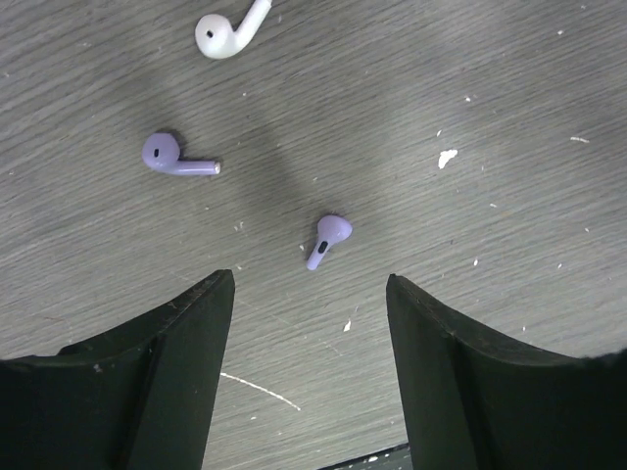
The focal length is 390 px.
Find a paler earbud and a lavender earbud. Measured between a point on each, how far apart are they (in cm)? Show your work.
Paler earbud: pixel (218, 41), depth ~ 14.6 cm
Lavender earbud: pixel (162, 151), depth ~ 16.2 cm
Gap in the image plane ~ 4.7 cm
Depth gap = 16.2 - 14.6 = 1.6 cm
Distance = sqrt(gap in the image plane**2 + depth gap**2) = sqrt(4.7**2 + 1.6**2) = 5.0 cm
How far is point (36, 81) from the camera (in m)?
0.16
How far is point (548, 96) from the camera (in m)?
0.17
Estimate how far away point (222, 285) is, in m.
0.13
